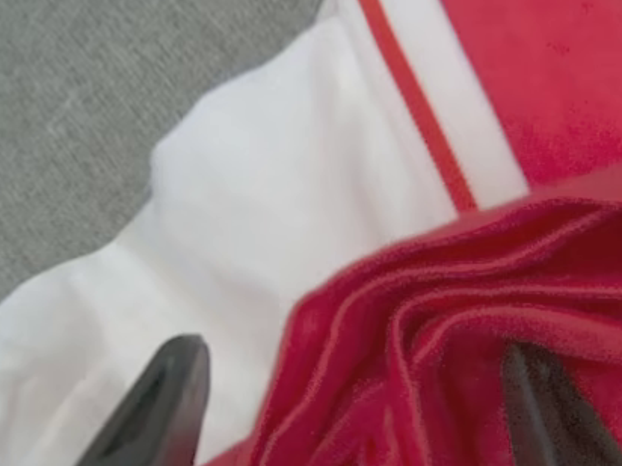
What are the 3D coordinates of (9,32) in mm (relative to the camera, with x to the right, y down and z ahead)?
(-76, -50, 191)

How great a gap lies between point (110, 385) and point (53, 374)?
0.011 metres

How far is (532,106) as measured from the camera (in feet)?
0.391

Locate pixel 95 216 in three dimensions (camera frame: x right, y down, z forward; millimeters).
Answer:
(-48, -3, 169)

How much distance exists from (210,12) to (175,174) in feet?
0.174

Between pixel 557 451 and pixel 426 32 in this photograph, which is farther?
pixel 426 32

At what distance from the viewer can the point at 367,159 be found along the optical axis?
12.7 cm

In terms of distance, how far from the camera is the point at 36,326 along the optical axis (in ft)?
0.462

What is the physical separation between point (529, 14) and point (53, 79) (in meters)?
0.114

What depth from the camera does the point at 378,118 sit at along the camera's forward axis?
0.419 feet

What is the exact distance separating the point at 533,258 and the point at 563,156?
0.025 m

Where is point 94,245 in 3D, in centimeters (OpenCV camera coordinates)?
(-4.9, 0.3, 16.7)

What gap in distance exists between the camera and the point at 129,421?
89mm

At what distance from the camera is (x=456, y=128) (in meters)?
0.122

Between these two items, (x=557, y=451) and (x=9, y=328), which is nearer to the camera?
(x=557, y=451)

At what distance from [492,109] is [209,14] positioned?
76 millimetres

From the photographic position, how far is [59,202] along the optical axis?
0.570 ft

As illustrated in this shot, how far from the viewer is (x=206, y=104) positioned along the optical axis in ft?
0.436

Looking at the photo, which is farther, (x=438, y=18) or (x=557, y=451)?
(x=438, y=18)

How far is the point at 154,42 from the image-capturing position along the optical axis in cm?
17.3

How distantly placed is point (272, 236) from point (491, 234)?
4.1 cm
